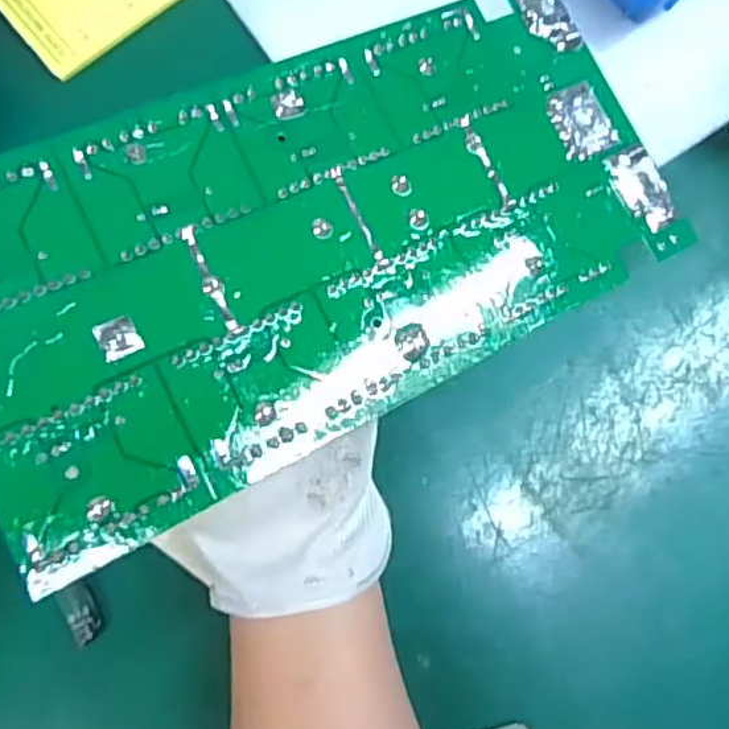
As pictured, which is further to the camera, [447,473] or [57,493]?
[447,473]

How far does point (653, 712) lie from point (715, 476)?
10.7cm

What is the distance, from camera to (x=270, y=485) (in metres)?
0.294

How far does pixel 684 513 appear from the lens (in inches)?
14.24

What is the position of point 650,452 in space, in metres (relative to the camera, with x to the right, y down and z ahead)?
(0.135, 0.040, 0.367)

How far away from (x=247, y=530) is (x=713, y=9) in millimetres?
382

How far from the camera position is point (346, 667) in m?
0.302

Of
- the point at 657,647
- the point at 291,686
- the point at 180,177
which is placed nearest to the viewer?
the point at 180,177

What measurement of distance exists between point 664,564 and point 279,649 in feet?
0.585

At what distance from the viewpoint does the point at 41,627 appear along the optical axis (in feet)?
1.147

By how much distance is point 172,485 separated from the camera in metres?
0.254

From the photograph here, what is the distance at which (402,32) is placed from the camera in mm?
301

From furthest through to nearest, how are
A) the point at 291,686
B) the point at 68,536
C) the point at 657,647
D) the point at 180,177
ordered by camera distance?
the point at 657,647 > the point at 291,686 > the point at 180,177 > the point at 68,536

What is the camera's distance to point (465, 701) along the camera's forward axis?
13.72 inches

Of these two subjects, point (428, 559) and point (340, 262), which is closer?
point (340, 262)

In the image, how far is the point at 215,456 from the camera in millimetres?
259

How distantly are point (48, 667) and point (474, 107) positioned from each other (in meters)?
0.302

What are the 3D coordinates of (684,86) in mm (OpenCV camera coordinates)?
(186, -162, 427)

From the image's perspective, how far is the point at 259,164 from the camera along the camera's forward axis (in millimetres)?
279

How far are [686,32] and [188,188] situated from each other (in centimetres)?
32.3

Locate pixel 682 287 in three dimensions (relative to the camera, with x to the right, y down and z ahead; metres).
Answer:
(0.158, -0.039, 0.378)

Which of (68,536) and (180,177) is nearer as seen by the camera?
(68,536)

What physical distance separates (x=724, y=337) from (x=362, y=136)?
0.210m
